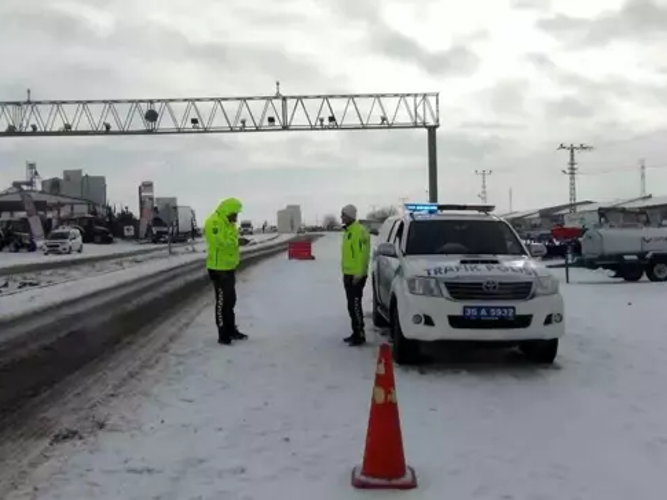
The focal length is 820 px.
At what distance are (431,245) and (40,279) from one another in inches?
725

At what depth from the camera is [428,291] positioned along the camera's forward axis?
8.78 meters

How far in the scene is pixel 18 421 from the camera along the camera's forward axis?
7080 mm

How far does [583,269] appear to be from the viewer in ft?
93.3

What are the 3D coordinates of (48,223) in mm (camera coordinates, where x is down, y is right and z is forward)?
(-2364, -25077, 73423)

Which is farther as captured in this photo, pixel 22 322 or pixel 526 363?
pixel 22 322

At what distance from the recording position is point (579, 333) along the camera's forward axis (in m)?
11.6

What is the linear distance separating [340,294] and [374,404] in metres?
13.4

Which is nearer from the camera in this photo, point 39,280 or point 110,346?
point 110,346

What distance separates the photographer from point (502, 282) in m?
8.57

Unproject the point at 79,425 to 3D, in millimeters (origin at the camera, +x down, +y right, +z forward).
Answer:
(1440, -2087, 6830)

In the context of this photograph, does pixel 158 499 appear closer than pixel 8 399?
Yes

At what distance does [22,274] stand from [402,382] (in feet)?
75.1

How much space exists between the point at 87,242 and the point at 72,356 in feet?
200

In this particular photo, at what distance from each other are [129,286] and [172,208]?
53034 mm

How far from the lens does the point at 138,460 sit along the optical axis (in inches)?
226

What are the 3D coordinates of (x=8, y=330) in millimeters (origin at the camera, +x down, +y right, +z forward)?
(1266, -5101, 13119)

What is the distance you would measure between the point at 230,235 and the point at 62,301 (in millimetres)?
7882

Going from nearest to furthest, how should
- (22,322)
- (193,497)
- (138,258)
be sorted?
1. (193,497)
2. (22,322)
3. (138,258)

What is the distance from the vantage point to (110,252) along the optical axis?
5022cm

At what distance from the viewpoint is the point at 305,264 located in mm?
33554

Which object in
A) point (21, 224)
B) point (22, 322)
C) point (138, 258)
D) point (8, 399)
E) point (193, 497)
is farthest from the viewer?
point (21, 224)

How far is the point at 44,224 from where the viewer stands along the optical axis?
239 ft
